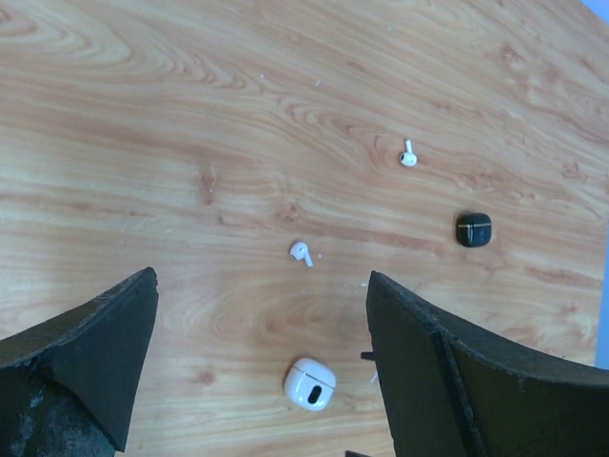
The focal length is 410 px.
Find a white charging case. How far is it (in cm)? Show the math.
Position in the image: (311, 378)
Endpoints: (299, 405), (320, 364)
Apparent size = sqrt((320 - 299)^2 + (405 - 364)^2) = 46 px
Actual size: about 4.4 cm
Depth = focal length * actual size / apparent size = 410 * 4.4 / 46 = 39.2 cm
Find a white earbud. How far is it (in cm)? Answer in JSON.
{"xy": [300, 254], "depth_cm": 40.3}
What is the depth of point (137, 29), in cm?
32.7
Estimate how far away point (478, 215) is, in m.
0.524
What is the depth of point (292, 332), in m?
0.413
